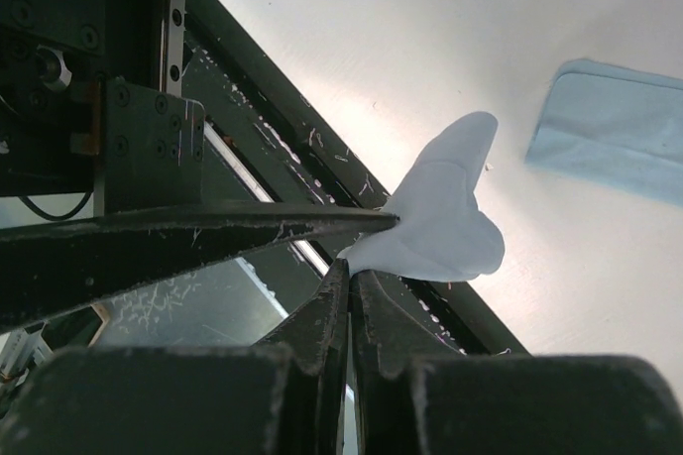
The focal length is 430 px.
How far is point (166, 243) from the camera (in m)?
0.111
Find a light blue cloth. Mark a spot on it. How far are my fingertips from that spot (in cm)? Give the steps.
Where the fingertips would meet: pixel (349, 266), depth ~ 14.9 cm
Light blue cloth: pixel (655, 135), depth ~ 25.0 cm
Ahead = object depth - fingertip depth = 25.0 - 14.9 = 10.1 cm
Right of the fingertips ~ 18.0 cm
Down from the fingertips ~ -6.6 cm
Straight-line distance = sqrt(ahead**2 + right**2 + down**2) = sqrt(10.1**2 + 18.0**2 + (-6.6)**2) = 21.7 cm
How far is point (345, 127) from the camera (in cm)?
33.7
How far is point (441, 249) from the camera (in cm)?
16.2
